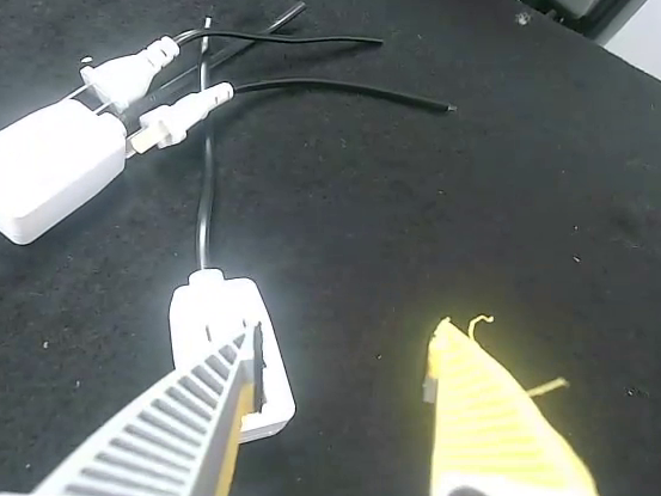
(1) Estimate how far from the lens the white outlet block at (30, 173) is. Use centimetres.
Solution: 17.4 centimetres.
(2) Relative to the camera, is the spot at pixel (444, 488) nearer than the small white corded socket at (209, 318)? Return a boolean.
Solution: True
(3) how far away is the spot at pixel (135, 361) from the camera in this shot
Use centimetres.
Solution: 17.8 centimetres.
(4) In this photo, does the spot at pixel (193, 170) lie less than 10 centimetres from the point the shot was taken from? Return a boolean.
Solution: False
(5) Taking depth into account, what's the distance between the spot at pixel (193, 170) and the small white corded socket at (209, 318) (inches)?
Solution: 2.9 inches.
